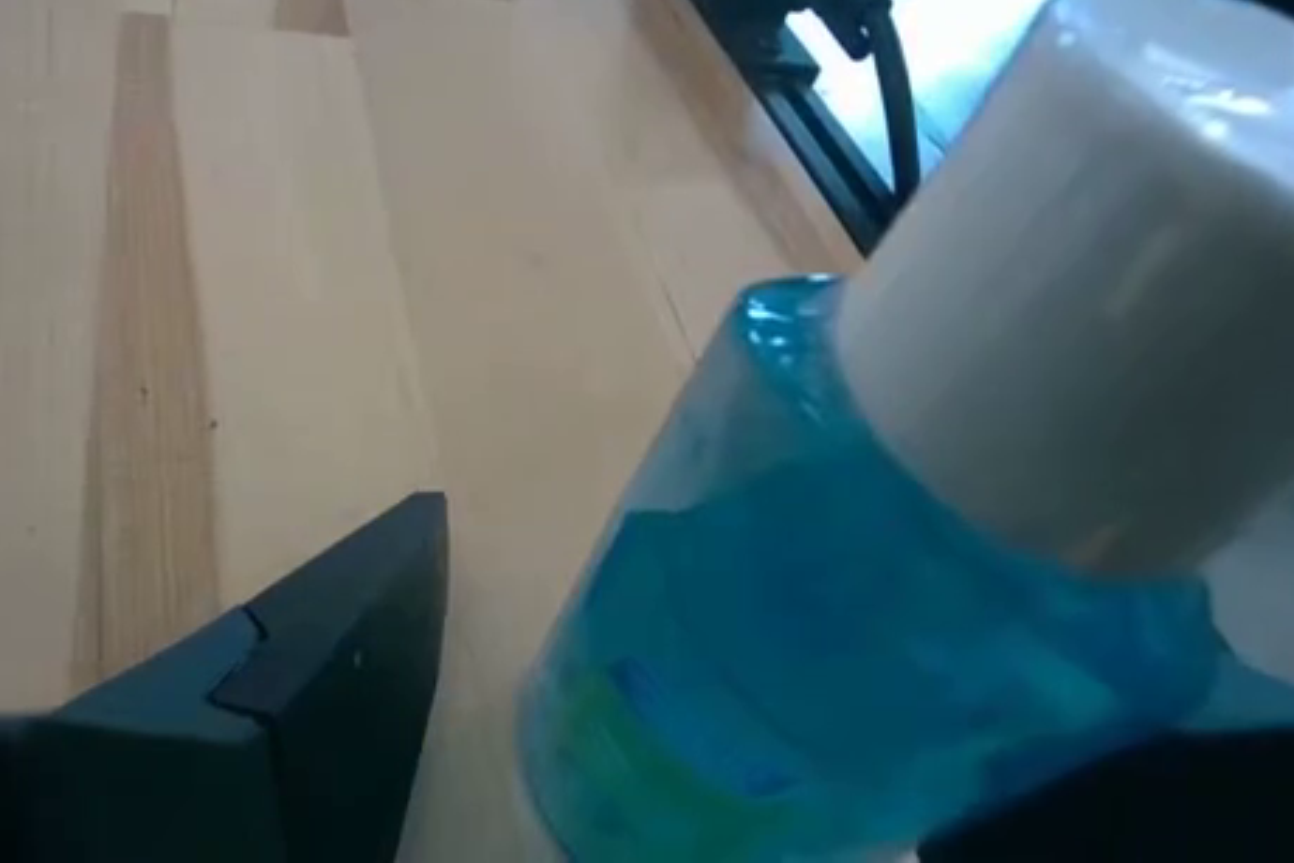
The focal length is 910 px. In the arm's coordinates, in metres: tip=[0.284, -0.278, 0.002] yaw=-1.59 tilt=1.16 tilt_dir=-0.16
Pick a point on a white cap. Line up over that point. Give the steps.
White cap: at (1154, 274)
Where the gripper would land: (605, 590)
Error right in the picture ≈ 0.001 m
Error up in the picture ≈ -0.029 m (measured parallel to the ground, though from here the point appears above the landing spot)
Picture right, in the arm's axes = (cos(yaw), sin(yaw)) = (cos(-1.59), sin(-1.59)) = (-0.019, -1.000)
Picture up, in the arm's axes = (-sin(yaw), cos(yaw)) = (1.000, -0.019)
Move = error right · picture right + error up · picture up = 0.001 · (-0.019, -1.000) + (-0.029) · (1.000, -0.019) = (-0.029, 0.000) m
Goal = tip + move = (0.284, -0.278) + (-0.029, 0.000) = (0.255, -0.278) m
Distance to move = √((-0.029)² + 0.000²) = 0.029 m
Lined up before moving (within 0.02 m)? 0.029 ≥ 0.02, so no
